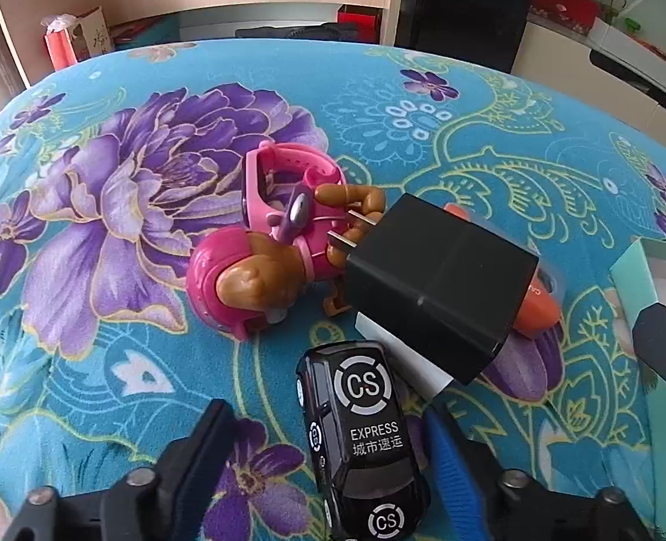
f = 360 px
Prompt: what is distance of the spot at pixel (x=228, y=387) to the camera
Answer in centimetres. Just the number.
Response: 12.4

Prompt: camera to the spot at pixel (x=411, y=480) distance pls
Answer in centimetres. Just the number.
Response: 9.2

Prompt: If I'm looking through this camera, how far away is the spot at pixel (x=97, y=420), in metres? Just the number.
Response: 0.111

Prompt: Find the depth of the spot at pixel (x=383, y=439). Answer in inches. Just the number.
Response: 3.7

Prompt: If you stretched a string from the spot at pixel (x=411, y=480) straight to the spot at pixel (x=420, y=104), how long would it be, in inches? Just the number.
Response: 9.0

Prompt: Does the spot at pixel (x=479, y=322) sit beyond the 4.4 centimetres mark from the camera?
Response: Yes

